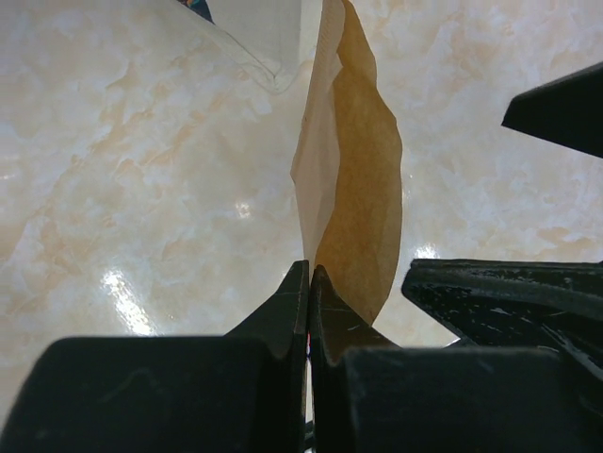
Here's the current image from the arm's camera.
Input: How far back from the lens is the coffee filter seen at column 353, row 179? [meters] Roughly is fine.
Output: 0.13 meters.
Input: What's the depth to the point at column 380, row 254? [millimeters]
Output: 136 millimeters.
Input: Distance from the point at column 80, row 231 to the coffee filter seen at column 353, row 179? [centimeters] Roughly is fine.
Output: 23 centimeters.
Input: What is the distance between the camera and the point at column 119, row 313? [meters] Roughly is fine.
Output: 0.28 meters.
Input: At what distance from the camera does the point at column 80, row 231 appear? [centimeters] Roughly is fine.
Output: 27 centimeters.
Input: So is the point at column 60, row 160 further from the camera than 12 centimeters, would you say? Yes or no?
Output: Yes.
